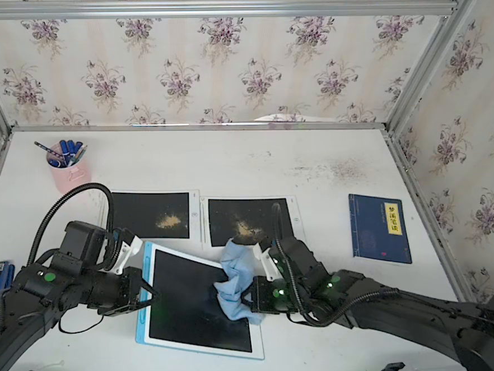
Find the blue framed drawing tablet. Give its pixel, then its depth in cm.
(181, 313), 101.5 cm
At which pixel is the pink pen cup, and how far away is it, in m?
(77, 174), 1.013 m
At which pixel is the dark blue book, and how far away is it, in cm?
(379, 232), 100.3 cm
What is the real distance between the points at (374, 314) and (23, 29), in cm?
98.6
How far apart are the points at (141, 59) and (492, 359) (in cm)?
95.5
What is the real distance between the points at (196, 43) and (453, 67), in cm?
65.0
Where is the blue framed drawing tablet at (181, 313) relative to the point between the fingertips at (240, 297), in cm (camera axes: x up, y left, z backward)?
-8.6, 12.8, -14.8
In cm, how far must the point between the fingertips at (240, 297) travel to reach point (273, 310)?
10.3
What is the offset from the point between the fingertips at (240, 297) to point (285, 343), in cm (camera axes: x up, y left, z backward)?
-8.7, -9.0, 2.0
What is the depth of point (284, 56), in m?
1.120
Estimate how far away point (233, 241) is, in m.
0.969
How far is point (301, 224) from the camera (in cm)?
102.0
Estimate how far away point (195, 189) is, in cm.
109.1
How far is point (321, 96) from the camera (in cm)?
122.8
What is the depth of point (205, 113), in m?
1.258
